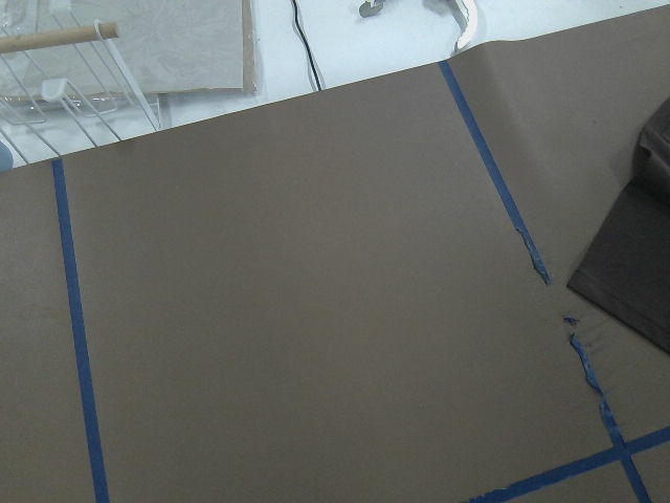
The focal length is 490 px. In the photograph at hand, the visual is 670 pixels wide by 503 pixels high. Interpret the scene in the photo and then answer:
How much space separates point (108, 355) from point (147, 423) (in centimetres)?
6.7

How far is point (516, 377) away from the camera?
0.409 metres

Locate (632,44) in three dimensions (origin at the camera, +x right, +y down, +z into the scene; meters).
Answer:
(0.323, -0.228, 0.525)

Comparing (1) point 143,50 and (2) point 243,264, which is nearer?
(2) point 243,264

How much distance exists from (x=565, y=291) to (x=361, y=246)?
0.610 feet

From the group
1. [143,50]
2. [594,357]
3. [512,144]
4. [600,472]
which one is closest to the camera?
[600,472]

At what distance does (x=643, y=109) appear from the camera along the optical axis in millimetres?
499

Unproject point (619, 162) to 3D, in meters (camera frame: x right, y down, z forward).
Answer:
(0.279, -0.090, 0.478)

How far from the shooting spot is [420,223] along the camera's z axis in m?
0.454

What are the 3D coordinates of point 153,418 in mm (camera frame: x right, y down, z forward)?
(-148, 134, 396)

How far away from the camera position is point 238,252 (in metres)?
0.443

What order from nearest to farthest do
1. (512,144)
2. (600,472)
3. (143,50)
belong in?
(600,472) < (512,144) < (143,50)

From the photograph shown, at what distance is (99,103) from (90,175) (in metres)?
0.173

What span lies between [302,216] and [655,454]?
356mm

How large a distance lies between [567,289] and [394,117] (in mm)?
232

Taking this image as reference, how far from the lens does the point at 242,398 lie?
40.1 cm

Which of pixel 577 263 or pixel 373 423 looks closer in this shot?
pixel 373 423

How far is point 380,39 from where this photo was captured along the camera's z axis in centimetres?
65.0

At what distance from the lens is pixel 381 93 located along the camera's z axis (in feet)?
1.641

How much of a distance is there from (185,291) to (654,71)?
0.530 meters

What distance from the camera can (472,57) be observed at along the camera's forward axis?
20.24 inches

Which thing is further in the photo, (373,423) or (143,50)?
(143,50)

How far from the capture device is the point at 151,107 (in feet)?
1.965
